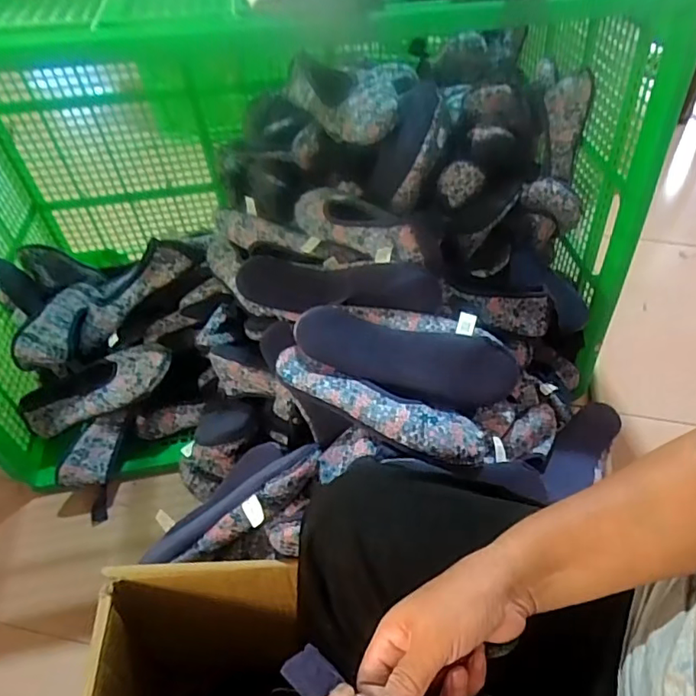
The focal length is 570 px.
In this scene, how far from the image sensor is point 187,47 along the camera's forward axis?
1084 millimetres

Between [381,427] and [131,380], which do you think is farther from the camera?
[131,380]

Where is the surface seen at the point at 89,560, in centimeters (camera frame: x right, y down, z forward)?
(-40.8, 34.3, 93.1)

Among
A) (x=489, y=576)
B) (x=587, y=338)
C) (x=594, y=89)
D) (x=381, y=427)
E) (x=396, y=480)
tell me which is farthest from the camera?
(x=587, y=338)

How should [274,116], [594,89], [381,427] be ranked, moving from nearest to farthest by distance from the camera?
[381,427] < [594,89] < [274,116]

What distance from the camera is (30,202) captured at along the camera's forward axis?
127.0cm

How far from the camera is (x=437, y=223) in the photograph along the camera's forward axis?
0.942 m

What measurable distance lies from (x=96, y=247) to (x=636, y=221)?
3.613 ft

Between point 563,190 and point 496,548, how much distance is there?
686mm

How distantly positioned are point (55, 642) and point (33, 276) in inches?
24.34

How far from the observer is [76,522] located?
0.982m

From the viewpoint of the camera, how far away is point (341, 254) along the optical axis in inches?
36.53

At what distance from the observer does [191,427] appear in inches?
41.81

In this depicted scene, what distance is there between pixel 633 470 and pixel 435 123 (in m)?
0.670

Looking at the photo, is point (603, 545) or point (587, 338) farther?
point (587, 338)

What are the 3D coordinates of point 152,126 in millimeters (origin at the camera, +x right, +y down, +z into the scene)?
(-369, -421, 1222)

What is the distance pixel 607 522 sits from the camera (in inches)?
14.29

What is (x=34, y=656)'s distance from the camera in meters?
0.837

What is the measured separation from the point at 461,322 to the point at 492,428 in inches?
6.03

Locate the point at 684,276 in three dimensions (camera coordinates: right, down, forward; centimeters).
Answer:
(82.9, -17.4, 134.2)

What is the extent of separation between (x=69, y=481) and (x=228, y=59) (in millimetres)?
757

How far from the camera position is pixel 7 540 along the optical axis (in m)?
0.983

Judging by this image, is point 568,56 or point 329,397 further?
point 568,56
